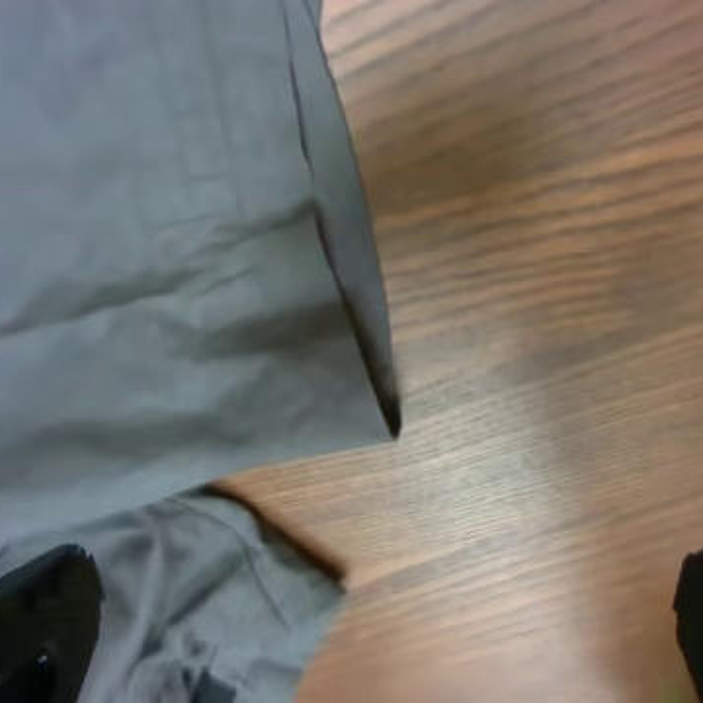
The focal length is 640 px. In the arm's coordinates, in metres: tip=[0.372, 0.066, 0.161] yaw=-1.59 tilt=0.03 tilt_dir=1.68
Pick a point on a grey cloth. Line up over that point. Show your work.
Grey cloth: pixel (77, 289)
Where the gripper would land: (402, 256)
Error right in the image ~ -0.135 m
Error up in the image ~ -0.018 m
Image right, in the arm's axes = (cos(yaw), sin(yaw)) = (cos(-1.59), sin(-1.59)) = (-0.019, -1.000)
Image up, in the arm's axes = (-sin(yaw), cos(yaw)) = (1.000, -0.019)
Move = error right * image right + error up * image up = -0.135 * (-0.019, -1.000) + (-0.018) * (1.000, -0.019) = (-0.015, 0.135) m
New position = tip + move = (0.372, 0.066) + (-0.015, 0.135) = (0.357, 0.201) m
Distance to move = sqrt((-0.015)**2 + 0.135**2) = 0.136 m
Already lined up (within 0.02 m)? 0.136 >= 0.02, so no
